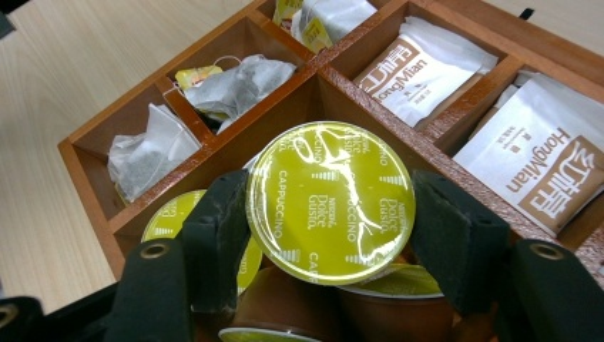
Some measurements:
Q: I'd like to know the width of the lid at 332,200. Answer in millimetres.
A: Approximately 45 mm.
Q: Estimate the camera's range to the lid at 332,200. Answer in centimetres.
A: Roughly 8.2 cm.
